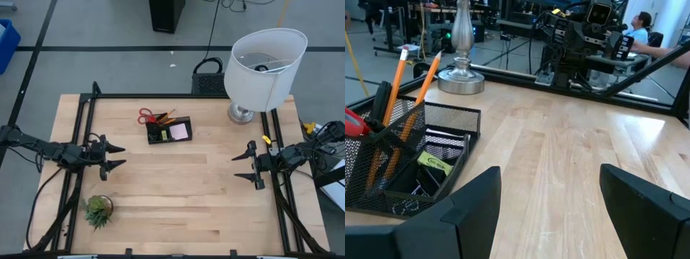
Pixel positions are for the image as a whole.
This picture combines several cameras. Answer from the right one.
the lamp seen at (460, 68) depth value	63.2 centimeters
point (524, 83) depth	73.1 centimeters
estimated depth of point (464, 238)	6.2 centimeters
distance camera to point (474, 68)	79.9 centimeters
